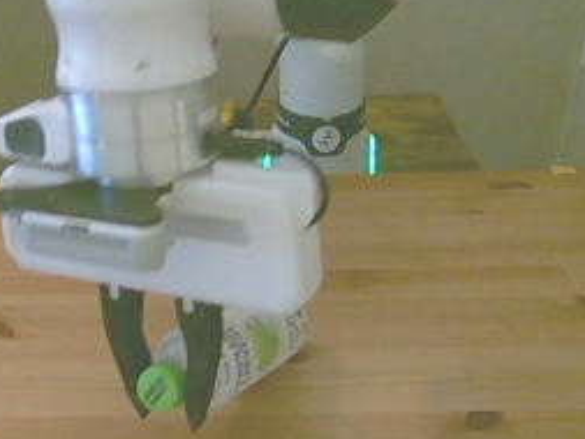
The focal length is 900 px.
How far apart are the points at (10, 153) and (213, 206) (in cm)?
12.9
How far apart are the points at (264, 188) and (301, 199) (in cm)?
2.1
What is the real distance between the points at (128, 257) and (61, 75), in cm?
10.9
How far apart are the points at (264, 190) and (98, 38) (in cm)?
11.1
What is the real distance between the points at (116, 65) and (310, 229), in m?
0.13
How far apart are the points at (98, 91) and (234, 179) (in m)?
0.08
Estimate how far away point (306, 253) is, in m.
0.46
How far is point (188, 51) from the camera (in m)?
0.45
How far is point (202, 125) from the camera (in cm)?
46.5
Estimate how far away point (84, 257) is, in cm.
53.0
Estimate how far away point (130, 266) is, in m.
0.51
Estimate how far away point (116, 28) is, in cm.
43.7
